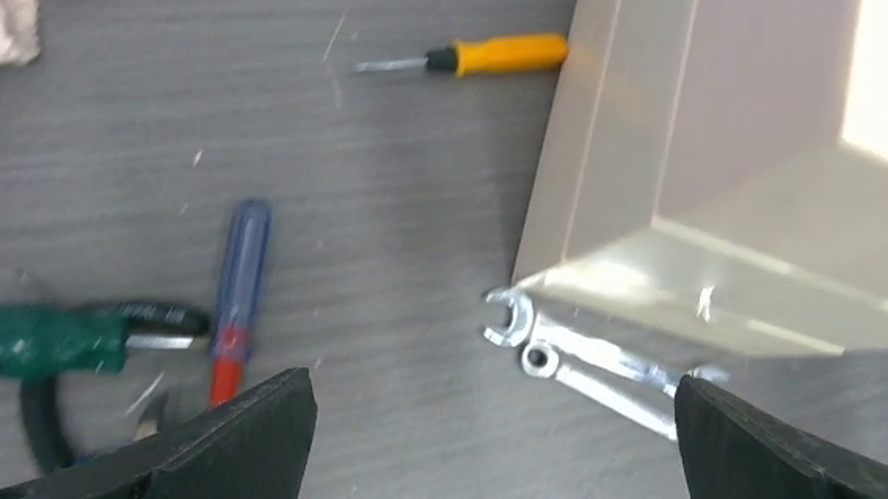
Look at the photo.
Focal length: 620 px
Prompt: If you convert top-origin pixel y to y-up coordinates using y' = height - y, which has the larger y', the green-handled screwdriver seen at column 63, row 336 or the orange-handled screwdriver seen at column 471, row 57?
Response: the orange-handled screwdriver

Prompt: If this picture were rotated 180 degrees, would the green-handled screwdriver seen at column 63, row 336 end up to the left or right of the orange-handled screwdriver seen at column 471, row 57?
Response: right

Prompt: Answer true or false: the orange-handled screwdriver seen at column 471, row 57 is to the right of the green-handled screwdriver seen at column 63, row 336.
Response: true

